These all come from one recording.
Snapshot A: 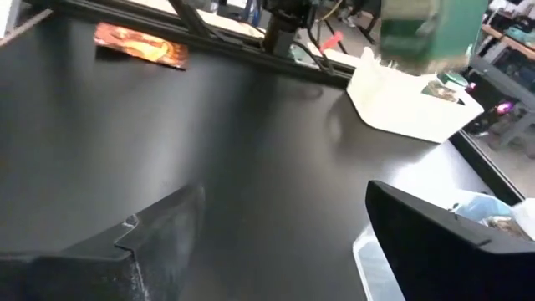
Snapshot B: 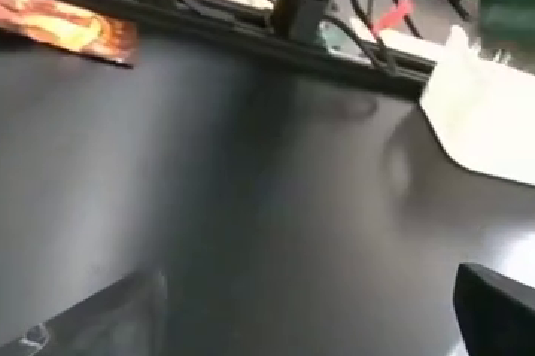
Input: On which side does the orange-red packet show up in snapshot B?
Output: left
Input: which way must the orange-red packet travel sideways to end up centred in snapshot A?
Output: right
